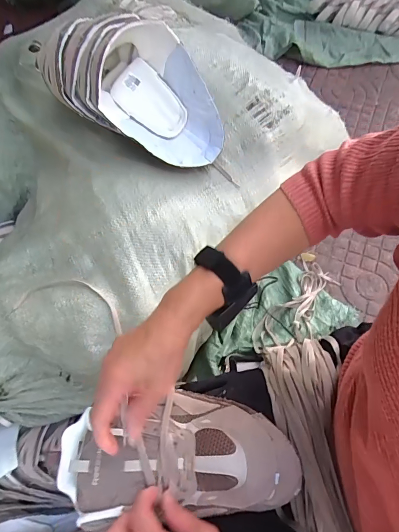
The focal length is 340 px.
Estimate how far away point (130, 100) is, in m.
0.506
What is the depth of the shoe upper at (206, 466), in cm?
38.5
